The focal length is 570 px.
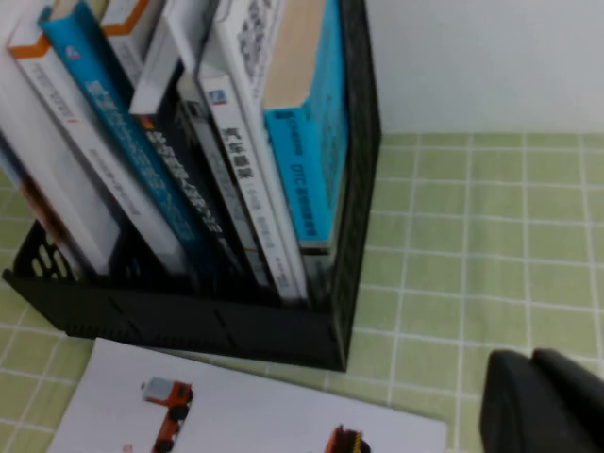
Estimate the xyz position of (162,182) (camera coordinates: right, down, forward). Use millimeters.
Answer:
(-87, -34, 379)

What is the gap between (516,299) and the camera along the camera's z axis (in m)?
0.462

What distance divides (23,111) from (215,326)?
0.637 feet

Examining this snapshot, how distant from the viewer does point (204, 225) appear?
38.8 cm

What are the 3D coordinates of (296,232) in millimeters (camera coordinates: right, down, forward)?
(2, -1, 355)

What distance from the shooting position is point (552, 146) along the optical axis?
55.1 cm

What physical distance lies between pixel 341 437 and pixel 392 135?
31.8cm

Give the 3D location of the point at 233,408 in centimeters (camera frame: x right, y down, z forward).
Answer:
(-4.7, 13.6, 44.5)

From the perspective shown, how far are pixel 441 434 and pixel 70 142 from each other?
320 millimetres

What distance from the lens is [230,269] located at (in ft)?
1.418

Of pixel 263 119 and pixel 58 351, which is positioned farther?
pixel 58 351

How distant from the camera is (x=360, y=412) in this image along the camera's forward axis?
0.425 m

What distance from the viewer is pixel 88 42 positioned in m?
0.306

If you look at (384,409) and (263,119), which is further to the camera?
(384,409)

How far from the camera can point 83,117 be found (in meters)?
0.336

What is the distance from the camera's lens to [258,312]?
38.8 cm

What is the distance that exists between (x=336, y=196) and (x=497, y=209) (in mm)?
208

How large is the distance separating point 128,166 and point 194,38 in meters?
0.141

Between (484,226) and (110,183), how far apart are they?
320mm

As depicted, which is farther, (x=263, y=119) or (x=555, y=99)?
(x=555, y=99)

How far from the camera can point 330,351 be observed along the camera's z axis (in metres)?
0.417
